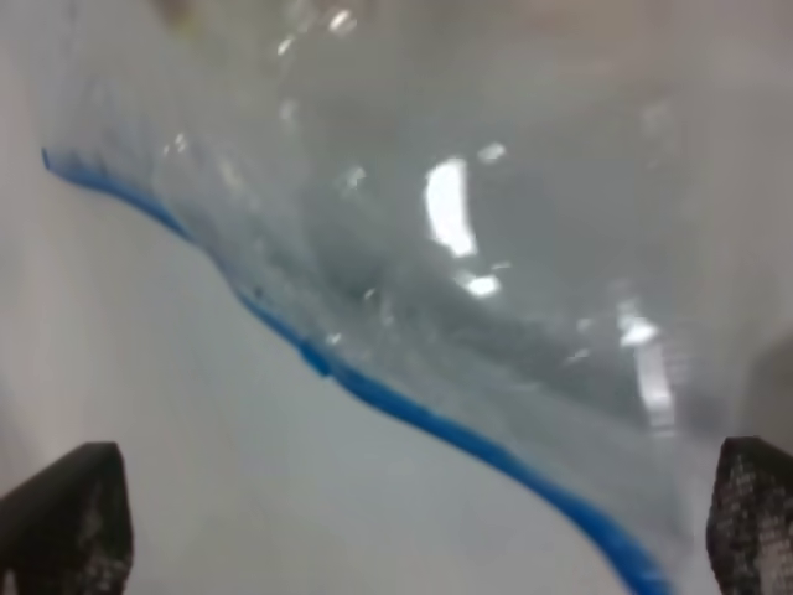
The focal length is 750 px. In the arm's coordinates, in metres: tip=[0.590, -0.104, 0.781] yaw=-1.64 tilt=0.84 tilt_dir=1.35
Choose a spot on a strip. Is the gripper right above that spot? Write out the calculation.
Strip: pixel (371, 391)
Going straight down, the gripper lands at: (625, 383)
Error right in the image: about -0.083 m
Error up in the image: about -0.029 m
Image right, in the arm's axes = (cos(yaw), sin(yaw)) = (cos(-1.64), sin(-1.64)) = (-0.069, -0.998)
Image up, in the arm's axes = (-sin(yaw), cos(yaw)) = (0.998, -0.069)
Move = error right * image right + error up * image up = -0.083 * (-0.069, -0.998) + (-0.029) * (0.998, -0.069) = (-0.023, 0.085) m
New position = tip + move = (0.590, -0.104) + (-0.023, 0.085) = (0.567, -0.019) m
Distance to move = sqrt((-0.023)^2 + 0.085^2) = 0.088 m
Lined up (within 0.02 m)? 0.088 >= 0.02, so no
